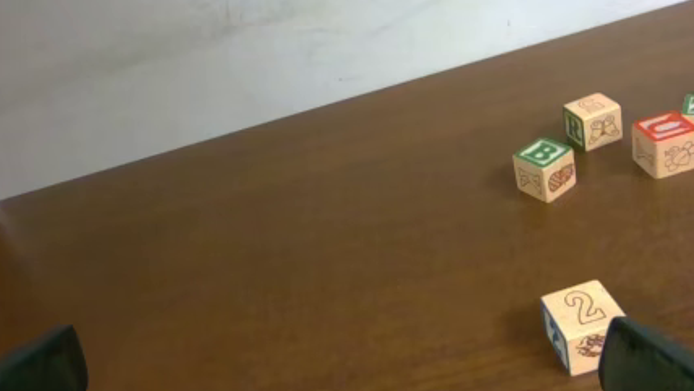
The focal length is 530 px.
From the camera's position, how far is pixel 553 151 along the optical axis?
0.367 m

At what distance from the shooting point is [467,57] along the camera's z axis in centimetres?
60.1

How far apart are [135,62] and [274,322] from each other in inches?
15.53

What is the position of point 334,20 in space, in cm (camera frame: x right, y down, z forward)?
(-1.3, -19.5, 57.6)

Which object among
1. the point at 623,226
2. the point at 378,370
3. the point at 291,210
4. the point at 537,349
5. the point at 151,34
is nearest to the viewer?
the point at 537,349

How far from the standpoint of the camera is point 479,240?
1.193ft

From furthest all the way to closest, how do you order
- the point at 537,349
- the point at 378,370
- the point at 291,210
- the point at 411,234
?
the point at 291,210
the point at 411,234
the point at 378,370
the point at 537,349

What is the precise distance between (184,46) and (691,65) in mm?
513

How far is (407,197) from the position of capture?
430mm

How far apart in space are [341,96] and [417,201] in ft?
0.821

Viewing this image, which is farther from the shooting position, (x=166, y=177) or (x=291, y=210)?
(x=166, y=177)

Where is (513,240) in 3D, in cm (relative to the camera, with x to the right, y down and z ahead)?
(11.1, 3.0, 35.4)

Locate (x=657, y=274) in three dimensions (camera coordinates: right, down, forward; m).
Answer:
(0.174, 0.044, 0.297)

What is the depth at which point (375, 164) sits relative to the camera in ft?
1.595

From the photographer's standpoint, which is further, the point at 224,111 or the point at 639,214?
the point at 224,111

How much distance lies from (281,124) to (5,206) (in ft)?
1.260

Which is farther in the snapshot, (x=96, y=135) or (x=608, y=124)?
(x=96, y=135)

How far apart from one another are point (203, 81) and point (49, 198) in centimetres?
25.4

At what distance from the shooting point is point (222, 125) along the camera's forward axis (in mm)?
650

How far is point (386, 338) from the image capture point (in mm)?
321

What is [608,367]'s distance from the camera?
95mm

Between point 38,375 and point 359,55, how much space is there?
553 mm

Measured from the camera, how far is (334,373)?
31.2cm
